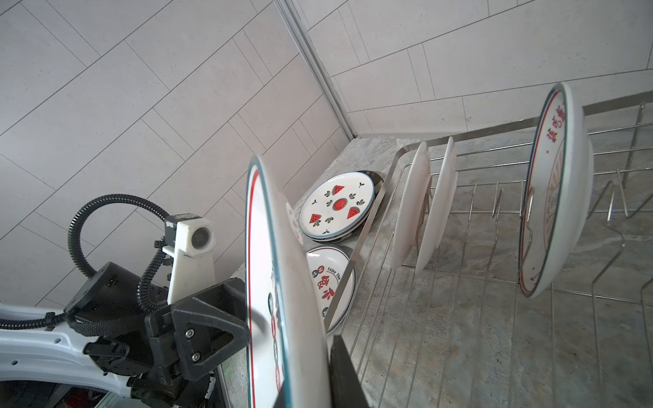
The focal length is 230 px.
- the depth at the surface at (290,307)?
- 0.074 m
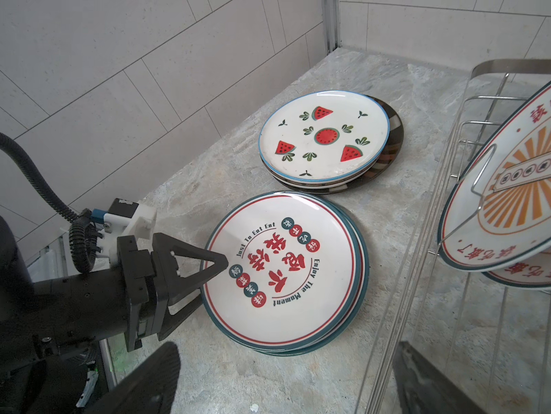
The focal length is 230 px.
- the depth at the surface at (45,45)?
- 0.363 m
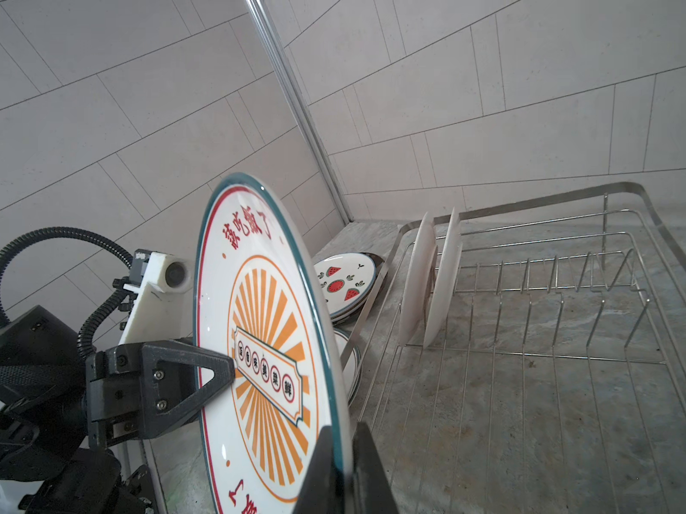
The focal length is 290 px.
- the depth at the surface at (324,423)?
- 0.108 m
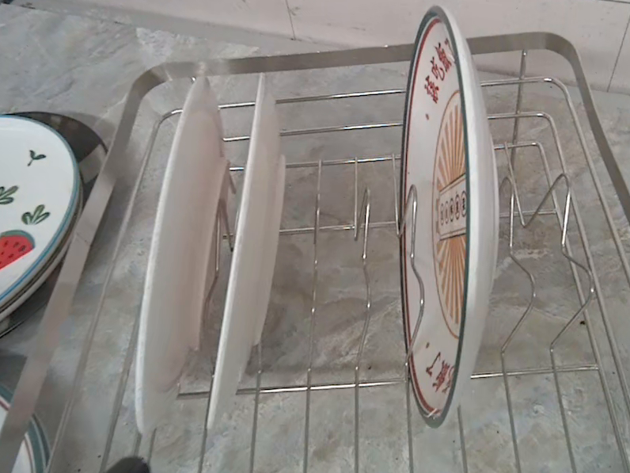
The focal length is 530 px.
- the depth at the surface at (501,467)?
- 0.316 m
